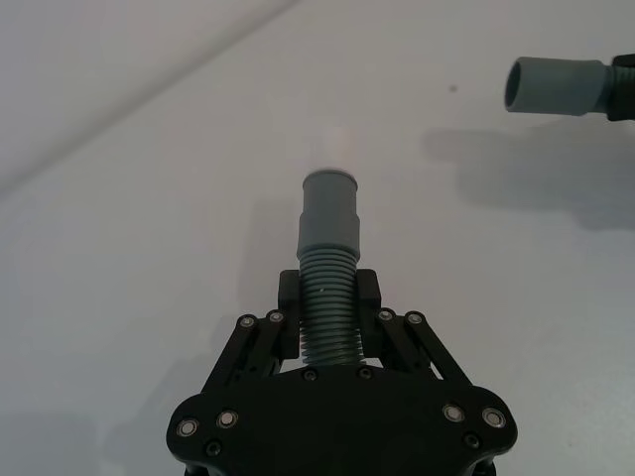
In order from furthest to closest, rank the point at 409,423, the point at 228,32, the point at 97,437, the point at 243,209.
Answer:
the point at 228,32 > the point at 243,209 > the point at 97,437 > the point at 409,423

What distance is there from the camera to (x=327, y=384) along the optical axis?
10.2 centimetres

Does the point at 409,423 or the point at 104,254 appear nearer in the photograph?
the point at 409,423

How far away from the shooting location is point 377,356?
141 mm

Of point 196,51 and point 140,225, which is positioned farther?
point 196,51

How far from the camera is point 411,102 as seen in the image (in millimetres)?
282

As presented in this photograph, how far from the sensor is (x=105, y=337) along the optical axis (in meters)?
0.18

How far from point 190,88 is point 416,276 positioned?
208mm

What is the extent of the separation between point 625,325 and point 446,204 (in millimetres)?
108

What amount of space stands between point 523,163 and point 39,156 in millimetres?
312

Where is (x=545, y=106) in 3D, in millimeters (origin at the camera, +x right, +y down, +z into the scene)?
(109, -64, 185)

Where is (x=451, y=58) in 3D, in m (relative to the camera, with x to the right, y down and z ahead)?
(0.109, -0.147, 0.312)

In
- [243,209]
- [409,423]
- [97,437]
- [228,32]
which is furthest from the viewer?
[228,32]

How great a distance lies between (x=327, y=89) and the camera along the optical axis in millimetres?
286

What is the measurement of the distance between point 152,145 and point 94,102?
0.195 ft

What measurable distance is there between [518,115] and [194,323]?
0.26 metres

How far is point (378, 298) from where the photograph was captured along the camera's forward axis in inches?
5.73

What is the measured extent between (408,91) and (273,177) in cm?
12.8

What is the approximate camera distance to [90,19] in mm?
243

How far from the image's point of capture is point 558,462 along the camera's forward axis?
163mm

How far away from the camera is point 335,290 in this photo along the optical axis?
0.15m

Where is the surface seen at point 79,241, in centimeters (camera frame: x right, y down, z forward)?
(-12.8, 0.1, 21.0)
